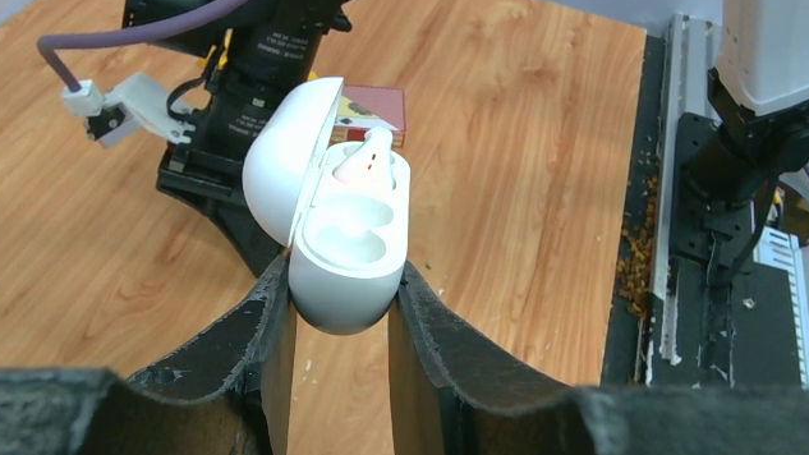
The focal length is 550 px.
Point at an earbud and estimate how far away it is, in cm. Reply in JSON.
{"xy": [364, 171], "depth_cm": 12.6}
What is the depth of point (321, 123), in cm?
12.2
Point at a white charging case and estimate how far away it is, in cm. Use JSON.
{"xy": [338, 223], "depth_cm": 11.3}
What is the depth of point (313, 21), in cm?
31.4
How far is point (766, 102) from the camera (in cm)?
41.9
